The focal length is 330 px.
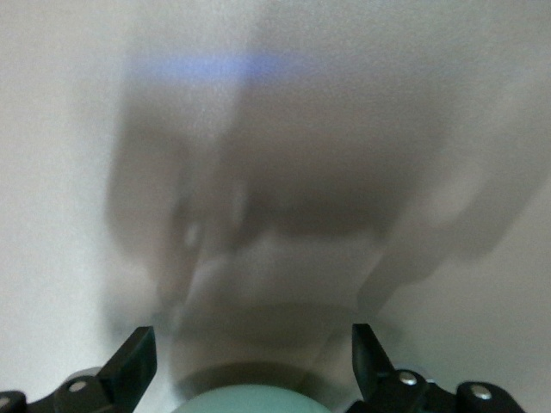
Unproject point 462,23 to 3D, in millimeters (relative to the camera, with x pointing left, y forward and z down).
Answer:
(-56, 100, -56)

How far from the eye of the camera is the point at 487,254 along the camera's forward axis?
14.4cm

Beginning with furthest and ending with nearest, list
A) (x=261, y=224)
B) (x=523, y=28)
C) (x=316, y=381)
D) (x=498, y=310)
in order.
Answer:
(x=316, y=381)
(x=498, y=310)
(x=261, y=224)
(x=523, y=28)

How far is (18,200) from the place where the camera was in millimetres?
136

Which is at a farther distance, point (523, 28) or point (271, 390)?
point (271, 390)

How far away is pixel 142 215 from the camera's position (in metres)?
0.138

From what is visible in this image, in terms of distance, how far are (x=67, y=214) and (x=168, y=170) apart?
0.051 m

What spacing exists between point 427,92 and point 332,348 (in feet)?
0.438

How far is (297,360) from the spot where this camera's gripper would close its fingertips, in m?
0.037

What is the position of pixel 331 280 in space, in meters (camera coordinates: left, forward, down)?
(-0.025, 0.153, 0.034)

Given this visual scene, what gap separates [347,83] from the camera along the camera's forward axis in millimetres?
110

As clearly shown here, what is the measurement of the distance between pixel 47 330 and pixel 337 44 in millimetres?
196

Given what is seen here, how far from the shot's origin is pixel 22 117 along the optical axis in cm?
11.8

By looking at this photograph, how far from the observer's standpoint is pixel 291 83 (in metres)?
0.110

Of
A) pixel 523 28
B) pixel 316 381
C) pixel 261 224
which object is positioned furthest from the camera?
pixel 316 381

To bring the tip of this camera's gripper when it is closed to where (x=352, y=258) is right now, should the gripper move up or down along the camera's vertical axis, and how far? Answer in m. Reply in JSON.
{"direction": "up", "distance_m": 0.037}

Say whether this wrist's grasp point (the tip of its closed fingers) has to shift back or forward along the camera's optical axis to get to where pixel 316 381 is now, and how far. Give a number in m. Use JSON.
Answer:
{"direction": "forward", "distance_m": 0.027}

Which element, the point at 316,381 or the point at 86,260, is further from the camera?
the point at 316,381

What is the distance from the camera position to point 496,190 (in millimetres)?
129

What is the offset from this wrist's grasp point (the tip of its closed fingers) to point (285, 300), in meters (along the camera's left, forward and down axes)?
(-0.015, -0.004, -0.015)

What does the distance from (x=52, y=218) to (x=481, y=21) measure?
17.3cm

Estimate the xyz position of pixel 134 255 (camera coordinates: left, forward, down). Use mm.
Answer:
(64, 149, 22)

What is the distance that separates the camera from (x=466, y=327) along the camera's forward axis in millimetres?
167

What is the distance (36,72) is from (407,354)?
0.678ft

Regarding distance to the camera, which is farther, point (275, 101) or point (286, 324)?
point (286, 324)

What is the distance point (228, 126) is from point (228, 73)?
0.018 metres

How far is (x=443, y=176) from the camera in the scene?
0.126 m
